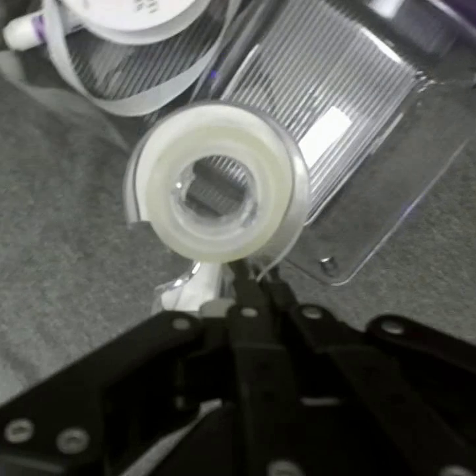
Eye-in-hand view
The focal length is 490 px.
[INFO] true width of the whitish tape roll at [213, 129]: 64 millimeters
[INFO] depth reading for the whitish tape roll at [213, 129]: 158 millimeters
